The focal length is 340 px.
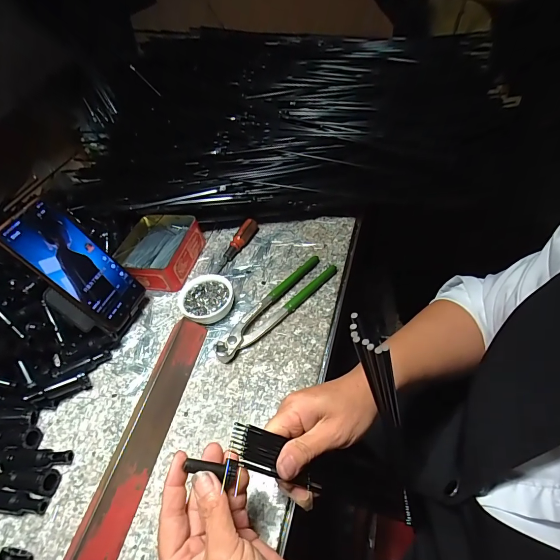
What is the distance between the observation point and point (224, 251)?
0.56 m

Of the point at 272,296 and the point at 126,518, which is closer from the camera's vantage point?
the point at 126,518

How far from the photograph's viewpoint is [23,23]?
57.4cm

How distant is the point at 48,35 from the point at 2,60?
0.276ft

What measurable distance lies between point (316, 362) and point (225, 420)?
12.1 cm

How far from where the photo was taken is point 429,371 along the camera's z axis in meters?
0.34

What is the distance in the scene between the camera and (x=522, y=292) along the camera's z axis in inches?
12.05

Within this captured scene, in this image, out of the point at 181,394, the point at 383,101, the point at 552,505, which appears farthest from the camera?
the point at 383,101

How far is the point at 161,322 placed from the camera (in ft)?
1.54

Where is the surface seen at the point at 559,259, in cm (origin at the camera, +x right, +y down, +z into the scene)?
(20.5, -1.5, 25.9)

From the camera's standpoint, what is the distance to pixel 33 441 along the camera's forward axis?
36.1 centimetres

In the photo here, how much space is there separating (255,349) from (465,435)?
23.6cm

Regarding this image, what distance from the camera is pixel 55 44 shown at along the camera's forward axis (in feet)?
1.95

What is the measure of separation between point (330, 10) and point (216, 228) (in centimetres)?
44.0

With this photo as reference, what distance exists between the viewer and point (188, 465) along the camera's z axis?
241 mm

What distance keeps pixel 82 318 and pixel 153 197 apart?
0.23m

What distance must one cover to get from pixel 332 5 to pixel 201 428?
723mm

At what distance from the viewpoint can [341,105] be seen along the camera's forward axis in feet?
1.73

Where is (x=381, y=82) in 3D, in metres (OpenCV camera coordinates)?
(0.146, -0.283, 0.525)

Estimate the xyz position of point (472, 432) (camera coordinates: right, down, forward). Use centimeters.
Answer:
(15.7, 12.5, 27.4)

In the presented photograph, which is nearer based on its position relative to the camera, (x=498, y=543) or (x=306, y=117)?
(x=498, y=543)

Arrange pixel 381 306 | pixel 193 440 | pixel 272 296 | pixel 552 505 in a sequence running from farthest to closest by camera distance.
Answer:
pixel 381 306, pixel 272 296, pixel 193 440, pixel 552 505

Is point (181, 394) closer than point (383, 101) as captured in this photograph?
Yes
